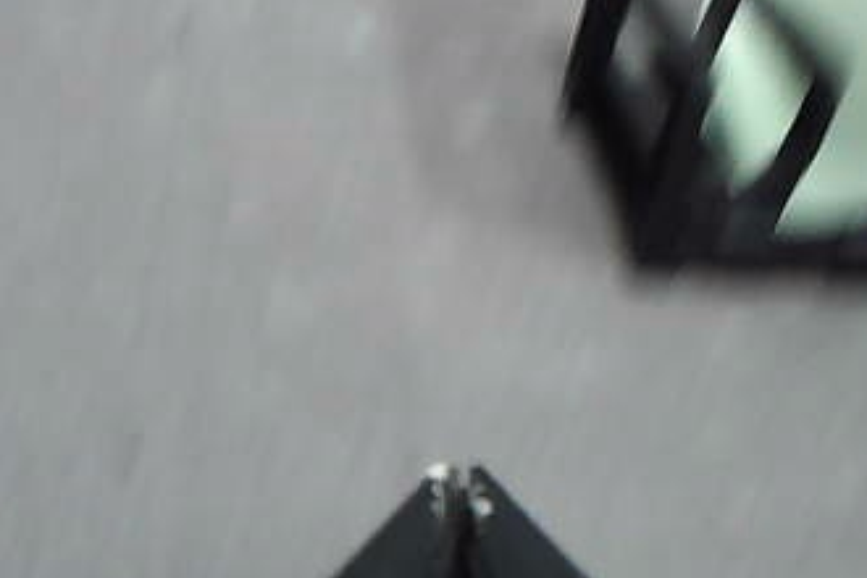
The rack @ <702, 161> is how far from the camera?
[A] 40.5 centimeters
[B] 5.1 centimeters
[C] 10.2 centimeters
[D] 20.3 centimeters
A
What lateral offset do the fingertips have to make up to be aligned with the rack @ <702, 161>?
[A] right by 8.3 centimeters
[B] left by 8.3 centimeters
A
